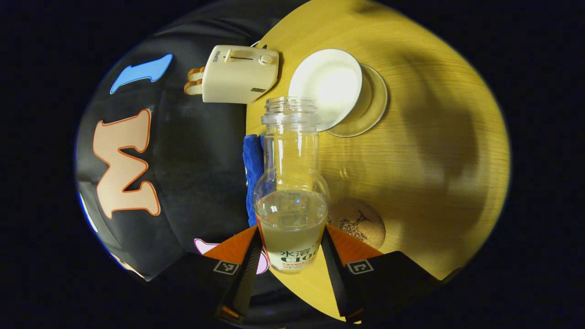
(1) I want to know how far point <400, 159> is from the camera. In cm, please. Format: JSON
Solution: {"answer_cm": 10.2}
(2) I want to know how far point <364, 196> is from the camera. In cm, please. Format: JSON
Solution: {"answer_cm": 13.6}
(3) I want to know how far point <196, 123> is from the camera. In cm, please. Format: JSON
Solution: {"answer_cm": 38.8}
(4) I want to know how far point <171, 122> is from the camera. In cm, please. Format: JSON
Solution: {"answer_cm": 32.2}
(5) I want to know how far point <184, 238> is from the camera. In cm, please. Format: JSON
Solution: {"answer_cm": 34.5}
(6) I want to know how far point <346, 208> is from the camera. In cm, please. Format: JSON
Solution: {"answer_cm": 15.8}
